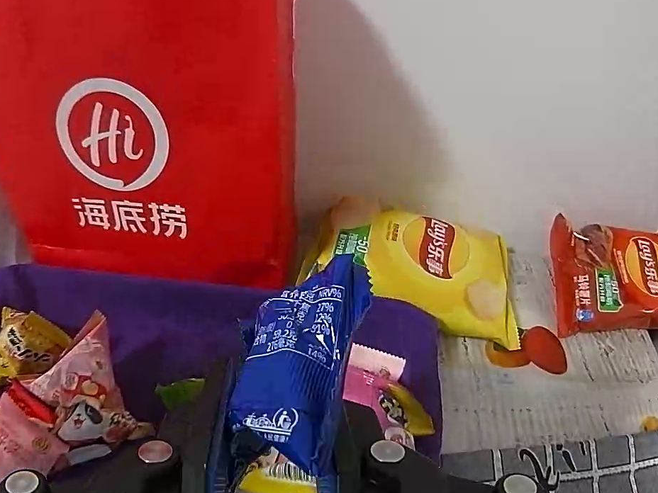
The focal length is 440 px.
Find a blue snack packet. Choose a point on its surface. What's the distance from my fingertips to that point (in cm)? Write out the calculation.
Where the fingertips would meet: pixel (273, 378), depth: about 12.9 cm
Blue snack packet: pixel (283, 403), depth: about 8.2 cm
Ahead = object depth - fingertip depth = 8.2 - 12.9 = -4.7 cm
Right of the fingertips: about 0.2 cm
Down from the fingertips: about -0.8 cm
Distance = sqrt(ahead^2 + right^2 + down^2) = sqrt((-4.7)^2 + 0.2^2 + (-0.8)^2) = 4.8 cm
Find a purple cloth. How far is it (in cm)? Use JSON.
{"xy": [169, 330], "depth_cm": 32.9}
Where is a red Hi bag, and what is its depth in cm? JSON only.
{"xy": [130, 81], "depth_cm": 23.5}
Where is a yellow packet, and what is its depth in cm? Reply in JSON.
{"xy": [28, 346], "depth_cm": 26.9}
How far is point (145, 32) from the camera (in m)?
0.213
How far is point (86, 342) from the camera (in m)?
0.264
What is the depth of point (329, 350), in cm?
9.1
